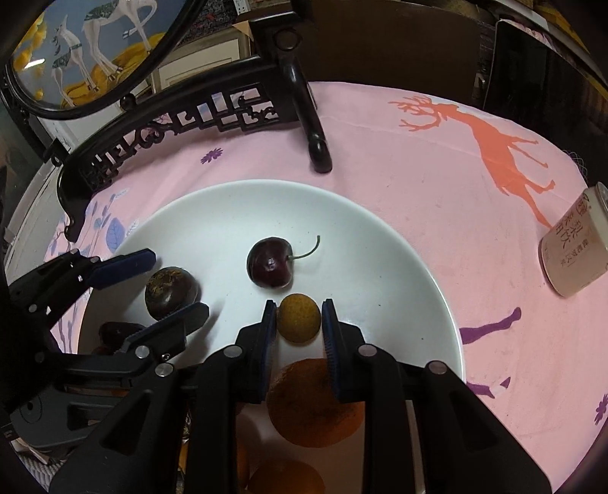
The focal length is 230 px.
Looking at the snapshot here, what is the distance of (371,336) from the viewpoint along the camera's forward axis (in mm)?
118

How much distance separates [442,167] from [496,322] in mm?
141

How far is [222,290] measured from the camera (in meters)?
0.148

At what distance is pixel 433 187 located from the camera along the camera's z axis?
0.169 metres

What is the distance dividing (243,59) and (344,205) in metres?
0.174

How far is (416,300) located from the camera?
10.6 cm

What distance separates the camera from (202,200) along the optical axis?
15.5 cm

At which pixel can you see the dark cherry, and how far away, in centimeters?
[271, 262], 12.6 centimeters

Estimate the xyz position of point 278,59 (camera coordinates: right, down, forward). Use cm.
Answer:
(-2.0, -16.9, 15.8)

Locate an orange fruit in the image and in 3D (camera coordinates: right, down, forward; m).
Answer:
[315, 402], at (0.006, 0.069, 0.088)

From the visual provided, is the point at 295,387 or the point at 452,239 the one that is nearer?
the point at 295,387

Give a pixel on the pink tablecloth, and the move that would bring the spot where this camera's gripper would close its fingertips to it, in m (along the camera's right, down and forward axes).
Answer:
(399, 182), offset (0.080, -0.091, 0.047)

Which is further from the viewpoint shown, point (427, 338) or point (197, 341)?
point (197, 341)

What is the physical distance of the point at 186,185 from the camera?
0.703 ft

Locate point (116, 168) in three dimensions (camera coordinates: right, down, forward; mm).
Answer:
(-253, -109, 232)

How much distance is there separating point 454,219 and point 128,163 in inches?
16.04

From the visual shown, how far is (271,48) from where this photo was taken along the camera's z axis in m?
0.152

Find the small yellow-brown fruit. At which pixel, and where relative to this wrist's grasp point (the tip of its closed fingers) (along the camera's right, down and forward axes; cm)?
(298,318), offset (-0.2, -0.1, -1.6)

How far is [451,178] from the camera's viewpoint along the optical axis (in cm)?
17.0

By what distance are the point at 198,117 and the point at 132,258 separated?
16.5 cm
